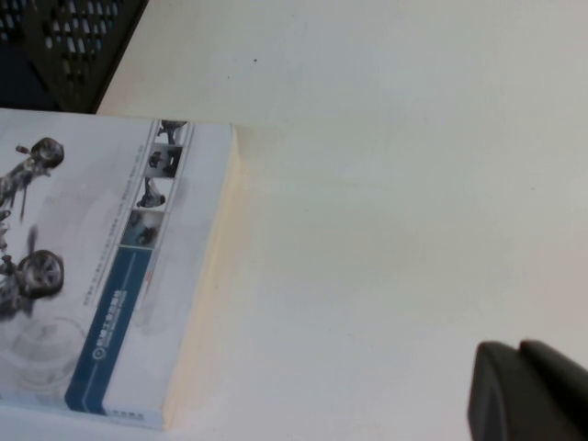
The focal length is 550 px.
1. Please estimate how far pixel (528, 82) lies from the white book located at (102, 277). Answer in centimetres.
33.2 cm
2. Please identify which of pixel (172, 200) and pixel (528, 82) is nearest the camera.
Pixel (172, 200)
3. Tell me if pixel (333, 347) is nearer to the camera than 70 cm. (yes/no)
Yes
